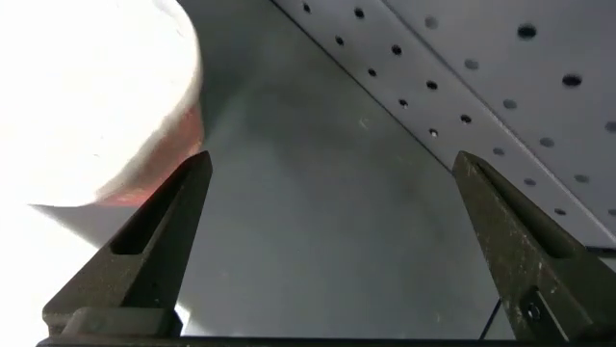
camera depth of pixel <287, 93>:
0.175 metres
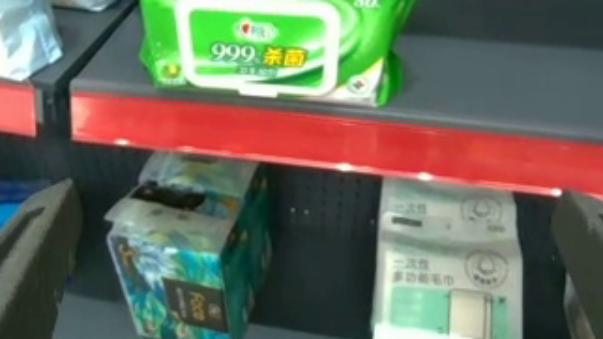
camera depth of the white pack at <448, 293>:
0.708 metres
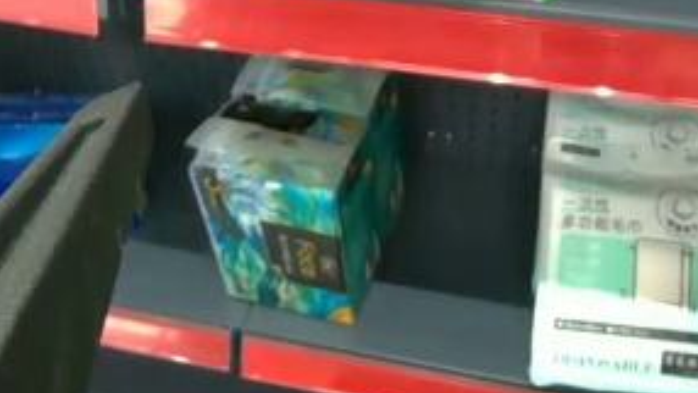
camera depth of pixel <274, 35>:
0.481 metres
